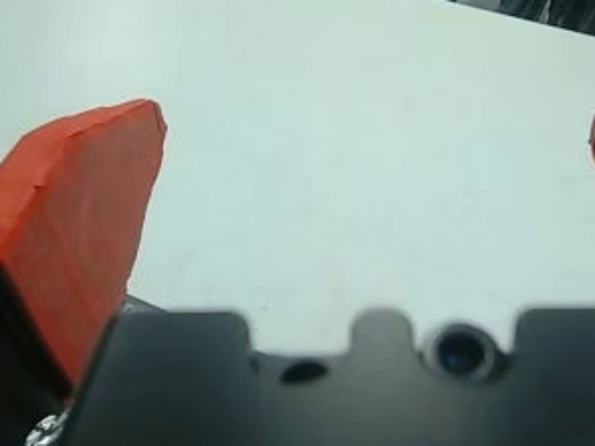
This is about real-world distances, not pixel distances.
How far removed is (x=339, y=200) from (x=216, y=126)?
7.9 centimetres

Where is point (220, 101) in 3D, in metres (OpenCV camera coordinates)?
(-0.041, -0.066, 0.333)

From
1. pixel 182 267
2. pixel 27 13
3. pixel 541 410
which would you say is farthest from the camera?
pixel 27 13

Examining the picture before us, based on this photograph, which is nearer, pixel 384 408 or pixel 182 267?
pixel 384 408

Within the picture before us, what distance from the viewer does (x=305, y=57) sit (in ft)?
1.377

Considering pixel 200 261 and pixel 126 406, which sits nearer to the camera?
pixel 126 406

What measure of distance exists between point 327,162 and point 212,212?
0.077 metres

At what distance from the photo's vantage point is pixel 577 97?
47.8 centimetres

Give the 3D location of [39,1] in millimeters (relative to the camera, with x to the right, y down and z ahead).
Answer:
(-164, -142, 404)

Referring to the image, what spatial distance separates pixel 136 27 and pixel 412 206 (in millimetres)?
229

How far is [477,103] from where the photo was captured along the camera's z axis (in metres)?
0.416

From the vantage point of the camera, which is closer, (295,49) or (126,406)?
(126,406)

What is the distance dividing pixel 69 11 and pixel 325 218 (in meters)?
0.249

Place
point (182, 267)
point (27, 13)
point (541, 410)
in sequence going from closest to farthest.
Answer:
point (541, 410) < point (182, 267) < point (27, 13)

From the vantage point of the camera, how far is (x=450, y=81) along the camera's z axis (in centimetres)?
44.6

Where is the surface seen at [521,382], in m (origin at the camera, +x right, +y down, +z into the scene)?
(0.019, 0.014, 0.052)

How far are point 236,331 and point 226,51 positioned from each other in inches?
14.33

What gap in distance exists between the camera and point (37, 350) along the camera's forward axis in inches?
3.45

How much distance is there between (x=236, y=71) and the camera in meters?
0.374

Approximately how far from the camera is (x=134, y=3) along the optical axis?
44.0 centimetres

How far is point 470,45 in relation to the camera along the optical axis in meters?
0.545

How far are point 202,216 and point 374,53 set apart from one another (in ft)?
0.894

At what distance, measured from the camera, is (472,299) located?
0.231 meters
